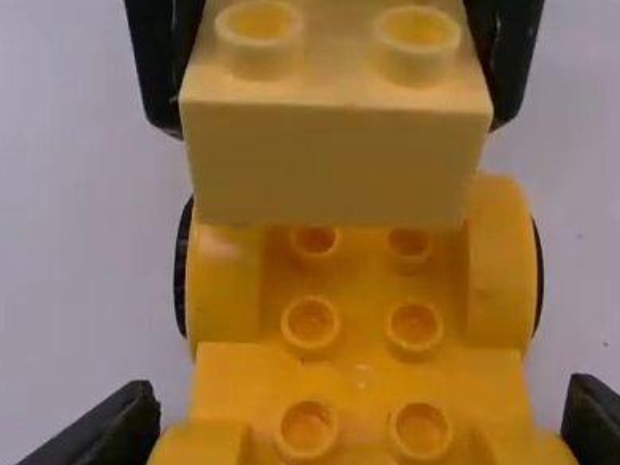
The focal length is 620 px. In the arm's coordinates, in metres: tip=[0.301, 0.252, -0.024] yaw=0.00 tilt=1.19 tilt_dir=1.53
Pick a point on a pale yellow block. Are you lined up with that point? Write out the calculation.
Pale yellow block: at (333, 162)
Spot straight below the gripper: (363, 413)
Gap right in the image ≈ -0.006 m
Gap up in the image ≈ 0.014 m
Image right, in the arm's axes = (cos(yaw), sin(yaw)) = (cos(0.00), sin(0.00)) = (1.000, 0.000)
Image up, in the arm's axes = (-sin(yaw), cos(yaw)) = (0.000, 1.000)
Move = gap right · image right + gap up · image up = -0.006 · (1.000, 0.000) + 0.014 · (0.000, 1.000) = (-0.006, 0.014) m
Goal = tip + move = (0.301, 0.252) + (-0.006, 0.014) = (0.295, 0.266) m
Length of the move = √((-0.006)² + 0.014²) = 0.015 m
Lined up (within 0.02 m)? 0.015 < 0.02, so yes
